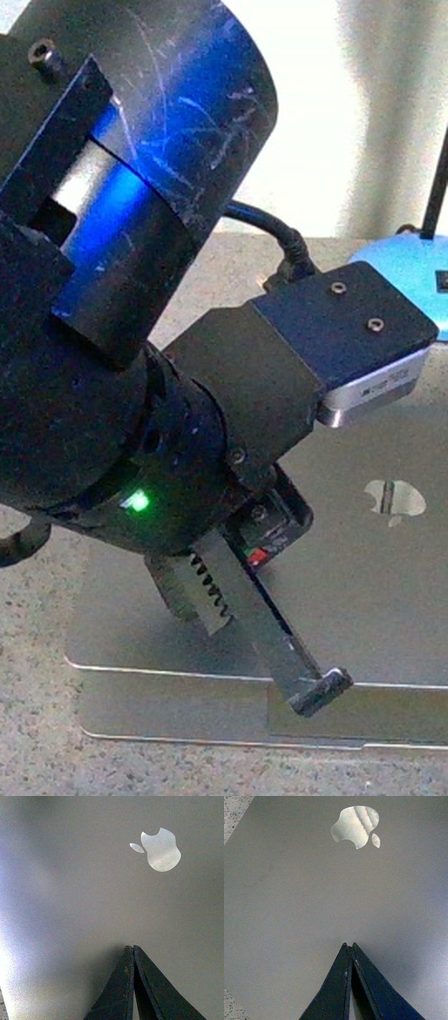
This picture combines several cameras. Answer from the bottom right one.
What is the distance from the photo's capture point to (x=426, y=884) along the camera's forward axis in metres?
0.110

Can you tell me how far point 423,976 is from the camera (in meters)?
0.101

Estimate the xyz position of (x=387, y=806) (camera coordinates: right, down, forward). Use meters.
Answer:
(0.035, -0.069, 0.127)

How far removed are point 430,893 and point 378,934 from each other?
0.038 meters

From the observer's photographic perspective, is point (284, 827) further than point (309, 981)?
Yes

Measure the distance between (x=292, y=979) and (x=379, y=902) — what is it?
0.077 metres

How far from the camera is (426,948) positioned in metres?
0.103

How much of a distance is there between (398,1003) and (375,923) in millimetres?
54

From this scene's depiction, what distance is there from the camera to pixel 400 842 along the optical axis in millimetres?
119

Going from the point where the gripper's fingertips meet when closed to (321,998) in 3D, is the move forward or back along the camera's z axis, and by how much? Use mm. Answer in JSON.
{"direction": "back", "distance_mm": 40}

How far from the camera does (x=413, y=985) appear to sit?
0.101m

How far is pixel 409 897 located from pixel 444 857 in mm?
31

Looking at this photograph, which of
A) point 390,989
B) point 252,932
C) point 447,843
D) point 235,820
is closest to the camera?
point 390,989

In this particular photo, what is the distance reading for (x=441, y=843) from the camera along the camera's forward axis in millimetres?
113

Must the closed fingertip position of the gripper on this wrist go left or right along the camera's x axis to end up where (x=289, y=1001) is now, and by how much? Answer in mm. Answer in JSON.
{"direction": "left", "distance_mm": 37}

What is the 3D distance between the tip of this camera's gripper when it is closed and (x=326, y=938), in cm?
2.1

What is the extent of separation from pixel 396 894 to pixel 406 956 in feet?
0.119

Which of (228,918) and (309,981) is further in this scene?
(228,918)

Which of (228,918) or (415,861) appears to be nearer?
(415,861)

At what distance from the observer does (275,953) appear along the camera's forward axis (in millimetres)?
130

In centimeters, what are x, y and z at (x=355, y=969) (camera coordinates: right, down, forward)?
(0.9, 2.7, 8.0)

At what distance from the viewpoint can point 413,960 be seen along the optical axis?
103 mm

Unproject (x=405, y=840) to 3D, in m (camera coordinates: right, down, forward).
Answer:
(0.044, -0.042, 0.119)

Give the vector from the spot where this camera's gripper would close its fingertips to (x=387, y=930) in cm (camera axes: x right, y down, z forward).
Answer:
(2.4, -1.0, 0.8)

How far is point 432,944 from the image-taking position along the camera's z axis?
0.337 ft

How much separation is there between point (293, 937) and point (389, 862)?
0.079 meters

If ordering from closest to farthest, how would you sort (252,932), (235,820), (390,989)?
(390,989), (252,932), (235,820)
